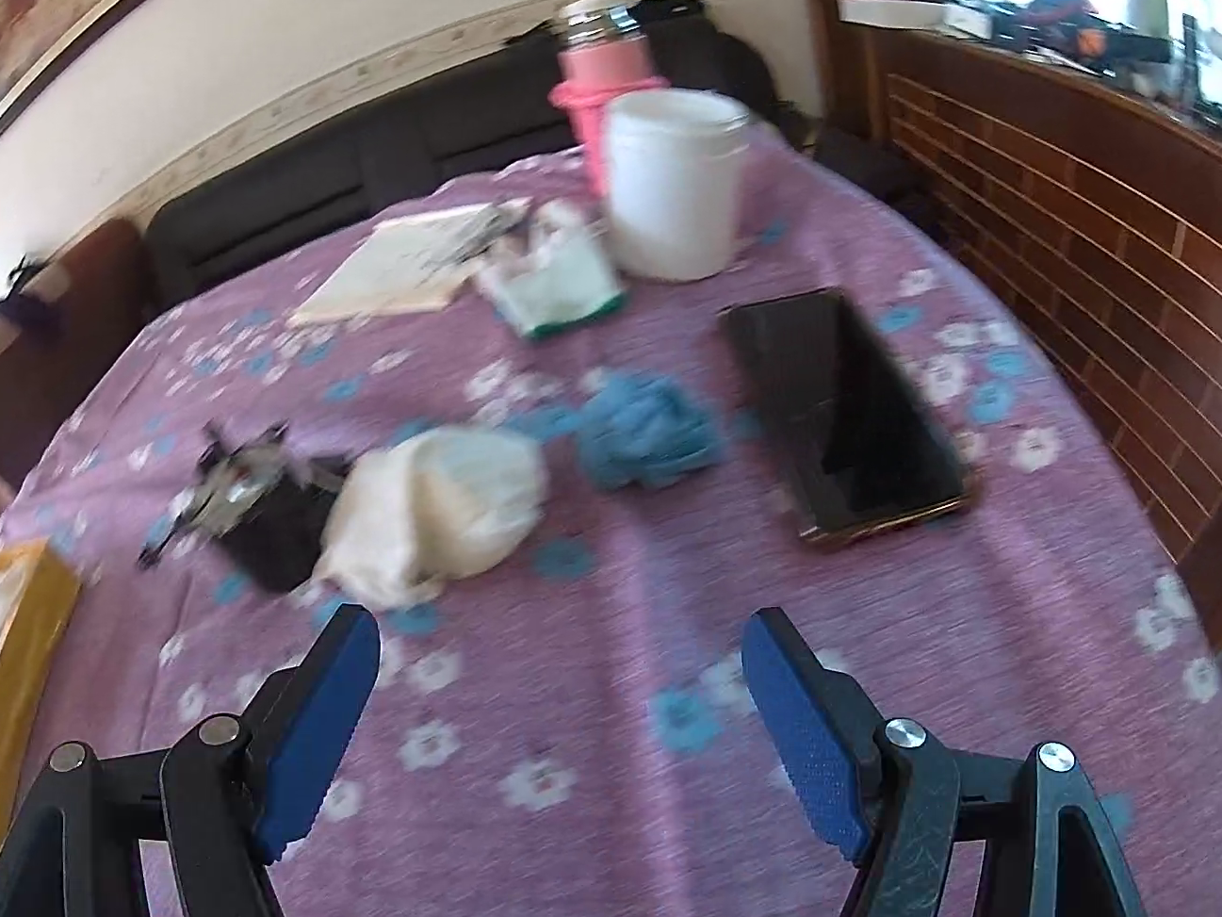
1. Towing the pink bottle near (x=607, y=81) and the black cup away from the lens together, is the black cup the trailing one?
yes
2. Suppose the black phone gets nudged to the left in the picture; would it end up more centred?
yes
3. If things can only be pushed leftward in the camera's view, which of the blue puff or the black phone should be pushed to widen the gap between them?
the blue puff
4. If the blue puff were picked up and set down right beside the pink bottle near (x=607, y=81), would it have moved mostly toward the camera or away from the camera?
away from the camera
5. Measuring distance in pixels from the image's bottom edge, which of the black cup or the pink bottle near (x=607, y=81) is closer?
the black cup
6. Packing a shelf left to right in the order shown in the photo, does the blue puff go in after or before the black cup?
after
